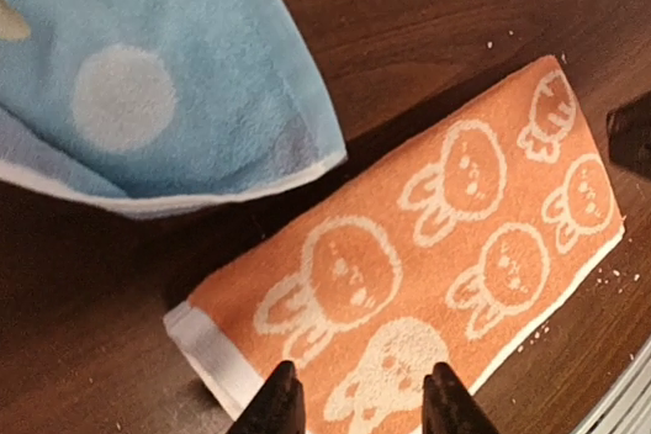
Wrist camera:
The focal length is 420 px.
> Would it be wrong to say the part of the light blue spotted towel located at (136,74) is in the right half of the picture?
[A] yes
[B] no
[A]
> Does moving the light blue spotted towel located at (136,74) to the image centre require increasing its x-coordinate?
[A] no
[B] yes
[B]
